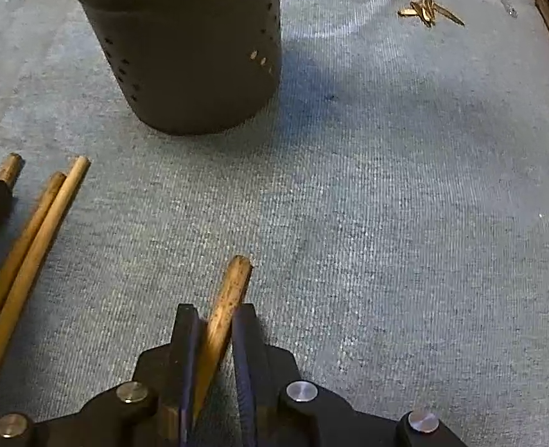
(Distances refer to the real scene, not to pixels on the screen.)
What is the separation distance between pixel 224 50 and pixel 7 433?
0.392ft

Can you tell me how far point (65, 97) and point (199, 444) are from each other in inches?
6.36

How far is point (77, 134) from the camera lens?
0.15 metres

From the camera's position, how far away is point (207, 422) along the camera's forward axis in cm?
11.0

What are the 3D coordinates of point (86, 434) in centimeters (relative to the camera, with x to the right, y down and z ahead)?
(-3.4, 4.1, 6.1)

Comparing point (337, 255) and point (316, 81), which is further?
point (316, 81)

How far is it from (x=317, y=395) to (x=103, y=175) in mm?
116

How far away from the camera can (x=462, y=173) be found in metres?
0.14

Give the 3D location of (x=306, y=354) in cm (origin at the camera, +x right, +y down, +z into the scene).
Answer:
(1.1, 4.0, 11.8)

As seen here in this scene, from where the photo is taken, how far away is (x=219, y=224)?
136 mm

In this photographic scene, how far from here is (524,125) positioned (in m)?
0.15

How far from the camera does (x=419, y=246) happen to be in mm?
132

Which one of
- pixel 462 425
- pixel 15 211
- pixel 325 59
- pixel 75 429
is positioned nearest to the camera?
pixel 75 429

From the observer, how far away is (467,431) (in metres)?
0.11

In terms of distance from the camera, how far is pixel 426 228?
0.14 meters

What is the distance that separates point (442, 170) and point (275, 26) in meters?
0.08

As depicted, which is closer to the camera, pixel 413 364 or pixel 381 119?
pixel 413 364

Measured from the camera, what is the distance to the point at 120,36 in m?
0.10

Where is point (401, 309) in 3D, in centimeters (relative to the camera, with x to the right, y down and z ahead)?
(4.2, 2.8, 12.3)

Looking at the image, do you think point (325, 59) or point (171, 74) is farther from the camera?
point (325, 59)

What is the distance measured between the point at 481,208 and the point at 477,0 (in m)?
0.15

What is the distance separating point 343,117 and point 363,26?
0.209 feet

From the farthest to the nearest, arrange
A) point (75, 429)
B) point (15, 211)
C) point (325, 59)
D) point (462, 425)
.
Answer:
point (325, 59)
point (15, 211)
point (462, 425)
point (75, 429)
